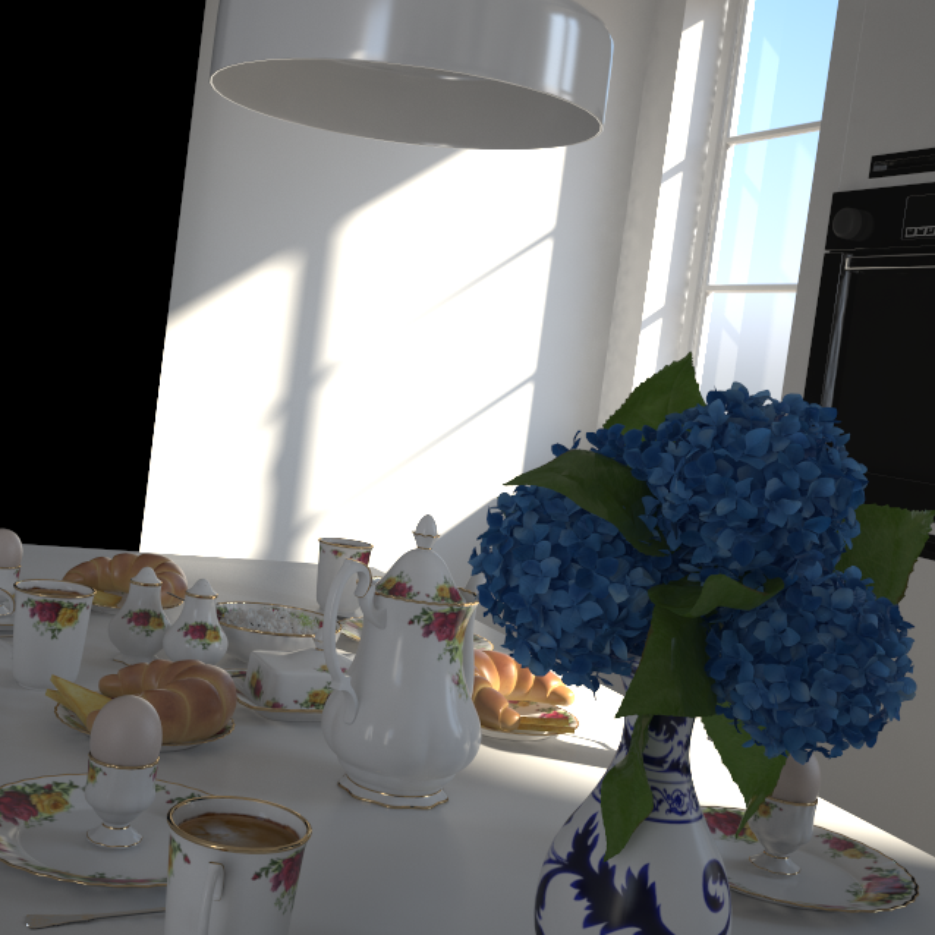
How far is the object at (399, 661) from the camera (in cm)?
105.7
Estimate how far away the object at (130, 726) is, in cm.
87.6
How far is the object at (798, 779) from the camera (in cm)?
98.5
